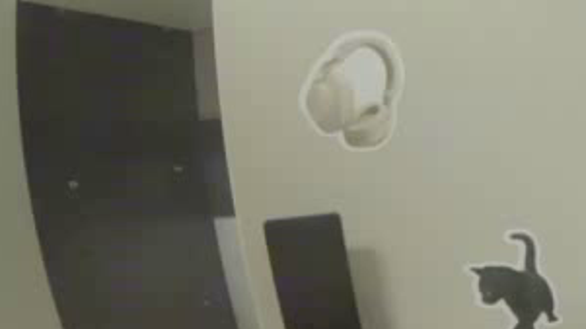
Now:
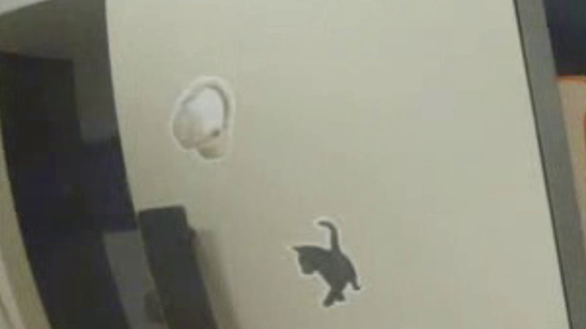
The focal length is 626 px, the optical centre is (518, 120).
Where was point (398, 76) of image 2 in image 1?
out of view
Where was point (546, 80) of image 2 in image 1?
out of view
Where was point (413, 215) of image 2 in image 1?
out of view
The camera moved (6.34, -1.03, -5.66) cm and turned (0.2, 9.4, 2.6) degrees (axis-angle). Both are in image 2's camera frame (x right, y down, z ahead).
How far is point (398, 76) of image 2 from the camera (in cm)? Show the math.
Match in image 1: out of view, so can't triangulate
Estimated depth ≈ 36.7 cm
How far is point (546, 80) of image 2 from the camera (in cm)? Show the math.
Match in image 1: out of view, so can't triangulate
Estimated depth ≈ 37.6 cm
